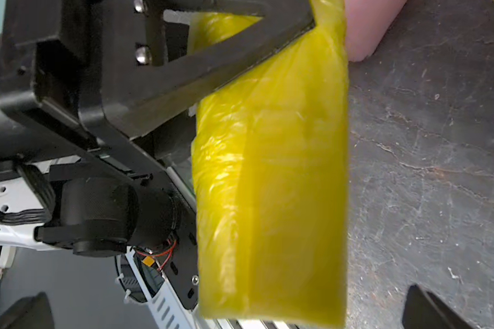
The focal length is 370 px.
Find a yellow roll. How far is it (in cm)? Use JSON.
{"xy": [272, 168], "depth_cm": 11.6}
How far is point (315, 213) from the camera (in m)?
0.113
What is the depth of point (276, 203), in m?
0.113
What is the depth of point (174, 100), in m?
0.128
